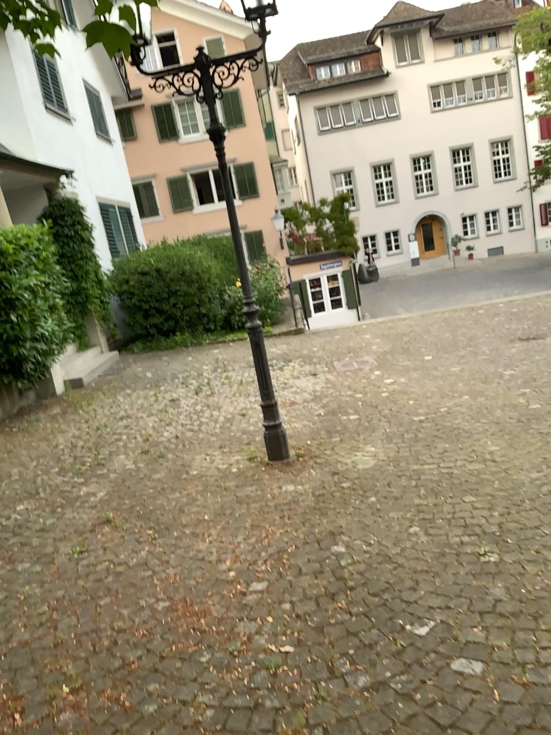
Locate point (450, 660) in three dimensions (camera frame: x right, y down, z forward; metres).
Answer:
(0.63, 1.06, 2.22)

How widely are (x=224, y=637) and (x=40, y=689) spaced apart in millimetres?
758

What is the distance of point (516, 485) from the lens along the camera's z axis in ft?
12.3

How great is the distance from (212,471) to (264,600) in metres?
2.13

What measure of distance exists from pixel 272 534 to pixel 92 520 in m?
1.45

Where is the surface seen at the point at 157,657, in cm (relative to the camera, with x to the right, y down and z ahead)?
(-49, 121, 255)

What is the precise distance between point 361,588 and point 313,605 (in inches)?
9.6

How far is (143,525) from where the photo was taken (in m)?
4.03

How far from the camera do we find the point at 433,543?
314 cm

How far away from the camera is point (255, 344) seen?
4633 millimetres

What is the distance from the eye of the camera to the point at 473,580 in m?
2.72

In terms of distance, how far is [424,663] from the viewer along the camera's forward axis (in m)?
2.23

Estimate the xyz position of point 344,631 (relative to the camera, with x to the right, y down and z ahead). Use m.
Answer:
(0.28, 1.09, 2.51)

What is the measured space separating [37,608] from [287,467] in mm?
2081

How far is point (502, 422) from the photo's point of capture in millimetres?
4996

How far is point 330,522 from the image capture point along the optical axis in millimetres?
3598

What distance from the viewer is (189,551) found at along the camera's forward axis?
352 cm
